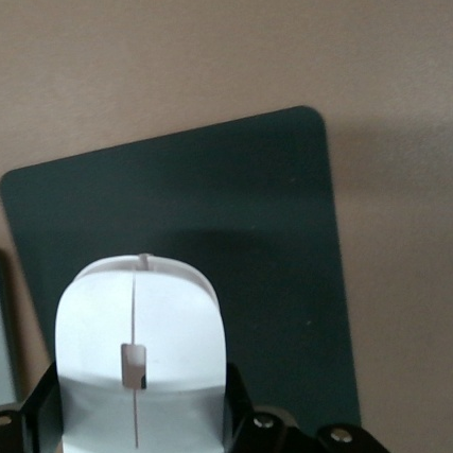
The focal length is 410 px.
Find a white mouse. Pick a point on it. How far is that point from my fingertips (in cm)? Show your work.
Where the fingertips would meet: at (143, 396), depth: about 16.4 cm
White mouse: at (140, 350), depth: about 12.7 cm
Ahead = object depth - fingertip depth = 12.7 - 16.4 = -3.7 cm
Right of the fingertips: about 0.2 cm
Down from the fingertips: about -2.9 cm
Total distance = sqrt(ahead^2 + right^2 + down^2) = sqrt((-3.7)^2 + 0.2^2 + (-2.9)^2) = 4.7 cm
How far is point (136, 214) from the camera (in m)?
0.207
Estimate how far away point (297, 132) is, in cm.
19.2
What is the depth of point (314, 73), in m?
0.186
